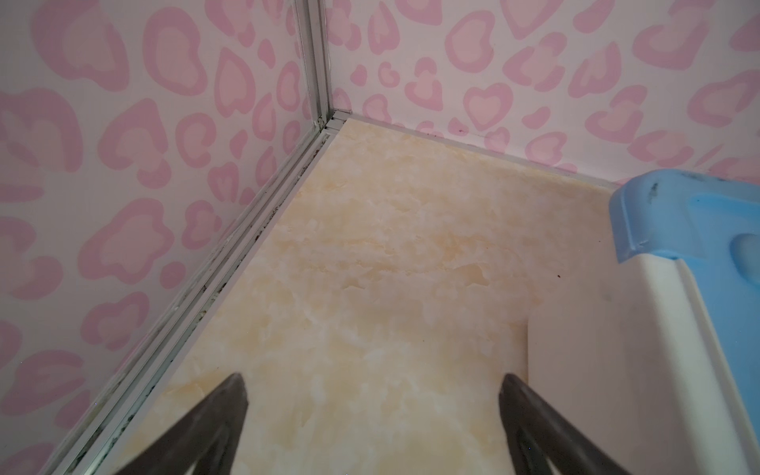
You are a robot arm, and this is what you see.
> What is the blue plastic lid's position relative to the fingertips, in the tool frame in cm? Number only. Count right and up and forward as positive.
(18.0, 3.0, 7.9)
